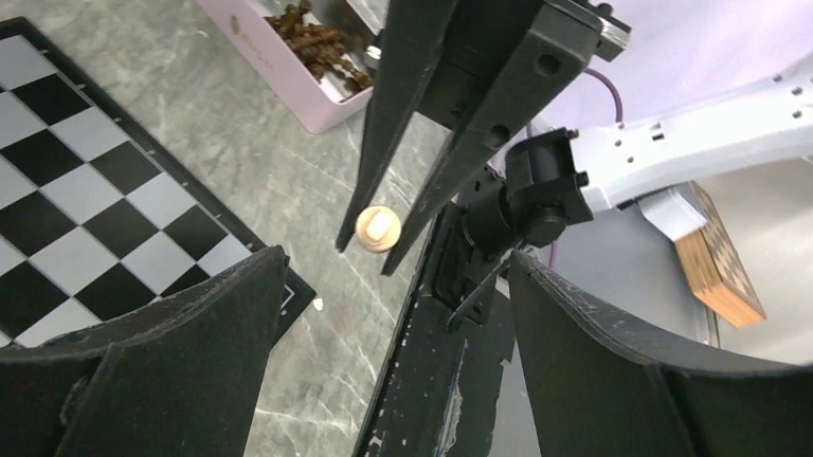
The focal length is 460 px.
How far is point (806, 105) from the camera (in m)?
0.31
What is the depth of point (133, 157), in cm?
31.4
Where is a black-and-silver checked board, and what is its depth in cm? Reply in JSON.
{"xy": [103, 232], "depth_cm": 28.4}
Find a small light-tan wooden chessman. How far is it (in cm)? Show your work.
Position in the image: (377, 229)
Endpoints: (377, 206), (377, 252)
Size in the image = 252 - 206 = 46 px
True size ≈ 1.7 cm
Distance = focal length * true size / size in the image = 460 * 1.7 / 46 = 17.0 cm
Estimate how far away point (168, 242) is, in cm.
30.4
